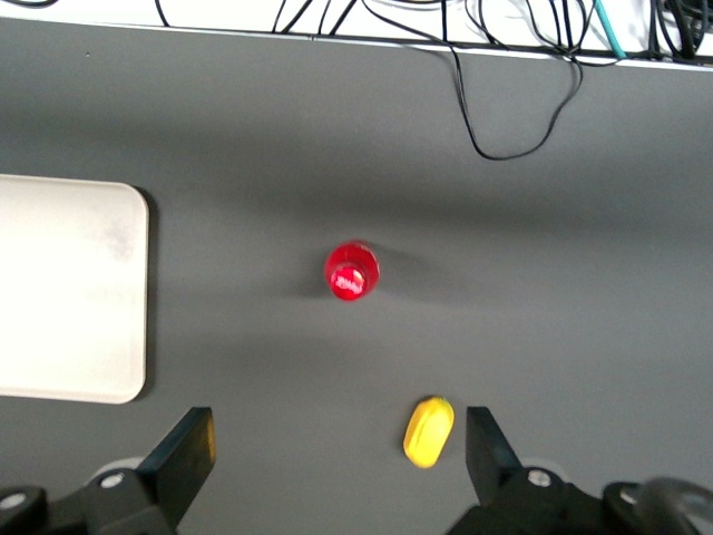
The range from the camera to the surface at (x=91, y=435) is 21.3in.
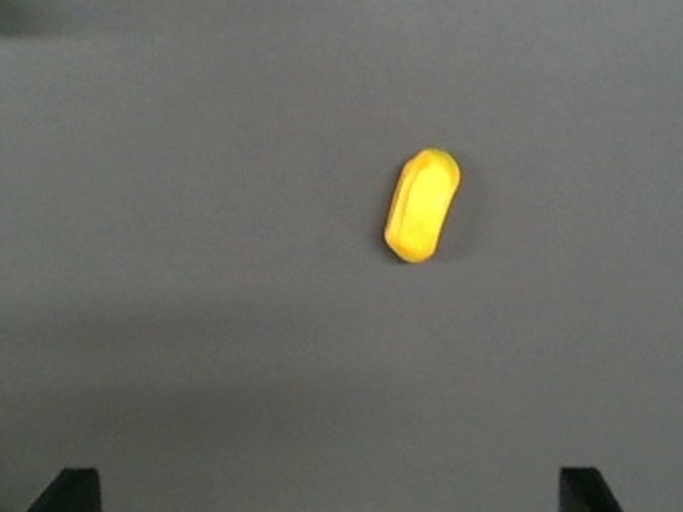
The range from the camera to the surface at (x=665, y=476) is 25.2in.
